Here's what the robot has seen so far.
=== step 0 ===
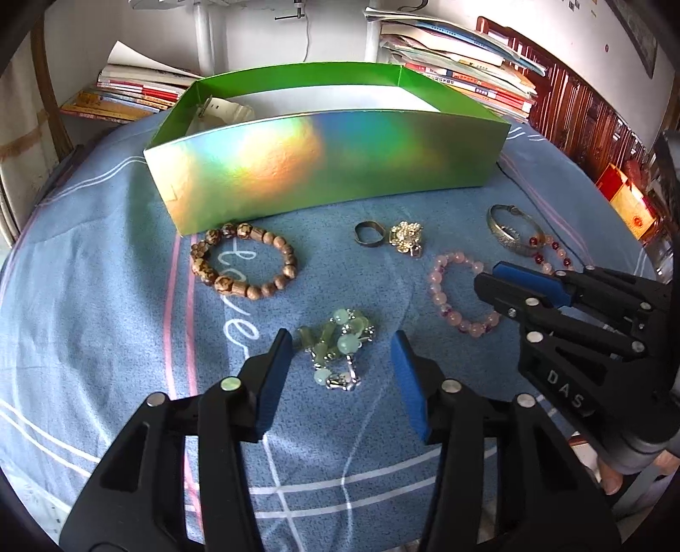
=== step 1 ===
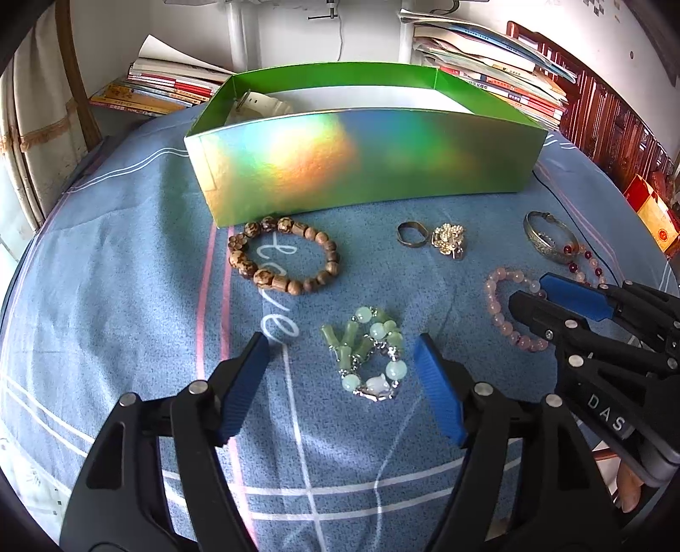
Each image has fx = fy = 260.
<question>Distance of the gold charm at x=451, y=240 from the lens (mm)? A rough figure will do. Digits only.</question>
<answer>151</answer>
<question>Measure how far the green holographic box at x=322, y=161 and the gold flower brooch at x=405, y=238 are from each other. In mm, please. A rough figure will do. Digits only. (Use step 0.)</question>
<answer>71</answer>
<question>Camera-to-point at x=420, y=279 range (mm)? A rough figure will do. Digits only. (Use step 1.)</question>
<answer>147</answer>
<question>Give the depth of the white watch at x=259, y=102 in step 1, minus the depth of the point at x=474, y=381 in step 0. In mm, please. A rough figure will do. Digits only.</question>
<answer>84</answer>
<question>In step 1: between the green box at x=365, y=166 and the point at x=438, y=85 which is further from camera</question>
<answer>point at x=438, y=85</answer>
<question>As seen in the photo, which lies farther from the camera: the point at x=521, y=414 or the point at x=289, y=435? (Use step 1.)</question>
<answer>point at x=289, y=435</answer>
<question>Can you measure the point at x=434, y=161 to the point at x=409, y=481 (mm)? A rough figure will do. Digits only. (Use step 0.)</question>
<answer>206</answer>
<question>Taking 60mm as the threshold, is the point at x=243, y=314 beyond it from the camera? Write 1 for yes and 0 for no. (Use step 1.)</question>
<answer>1</answer>
